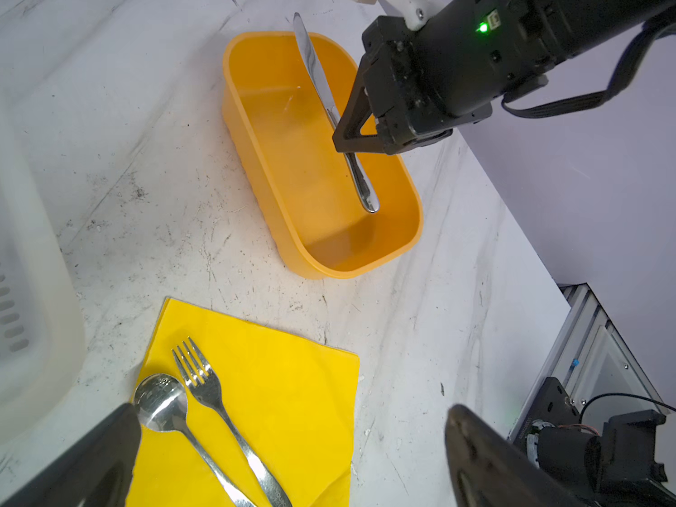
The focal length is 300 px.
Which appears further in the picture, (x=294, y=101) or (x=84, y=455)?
(x=294, y=101)

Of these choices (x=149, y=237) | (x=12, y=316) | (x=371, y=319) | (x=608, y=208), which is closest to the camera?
(x=12, y=316)

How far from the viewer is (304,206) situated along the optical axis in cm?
34.1

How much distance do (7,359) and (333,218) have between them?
0.30 m

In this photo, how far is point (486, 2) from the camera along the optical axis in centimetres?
15.6

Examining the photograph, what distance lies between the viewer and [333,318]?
0.33m

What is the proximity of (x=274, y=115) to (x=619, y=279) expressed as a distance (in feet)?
2.02

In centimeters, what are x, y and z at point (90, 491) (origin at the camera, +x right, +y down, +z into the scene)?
(-5.9, 5.3, 6.6)

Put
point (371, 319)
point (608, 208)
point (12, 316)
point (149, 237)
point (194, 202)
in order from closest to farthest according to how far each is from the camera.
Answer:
point (12, 316) → point (149, 237) → point (194, 202) → point (371, 319) → point (608, 208)

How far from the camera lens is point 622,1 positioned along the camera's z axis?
0.13 m

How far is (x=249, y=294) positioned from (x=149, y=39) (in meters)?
0.28

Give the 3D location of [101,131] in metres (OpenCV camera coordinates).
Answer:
(-0.216, -0.104, 0.250)

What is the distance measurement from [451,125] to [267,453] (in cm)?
27.4

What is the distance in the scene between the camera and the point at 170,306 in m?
0.24

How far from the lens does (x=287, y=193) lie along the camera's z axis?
334 millimetres

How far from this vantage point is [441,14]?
0.578 feet

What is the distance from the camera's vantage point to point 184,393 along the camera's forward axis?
0.749 ft

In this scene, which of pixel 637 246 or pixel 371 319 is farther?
pixel 637 246

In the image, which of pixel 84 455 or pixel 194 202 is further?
pixel 194 202

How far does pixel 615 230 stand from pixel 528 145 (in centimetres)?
18.1

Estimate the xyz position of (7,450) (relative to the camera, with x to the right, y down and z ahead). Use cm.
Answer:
(-21.8, 12.2, 17.5)

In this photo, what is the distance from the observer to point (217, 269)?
27.6cm

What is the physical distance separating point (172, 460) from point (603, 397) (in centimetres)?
61.1
